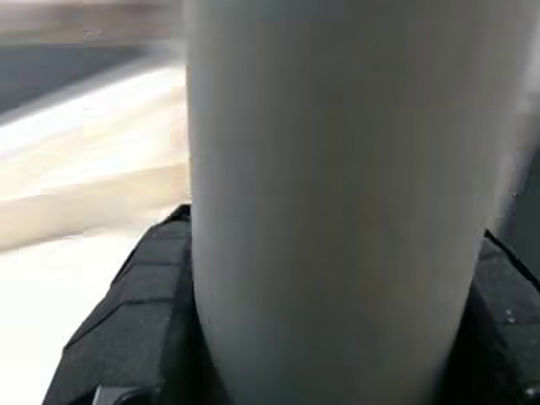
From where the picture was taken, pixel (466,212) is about 56 mm away.
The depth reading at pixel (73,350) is 62 mm.
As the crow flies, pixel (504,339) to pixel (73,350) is 48 mm.
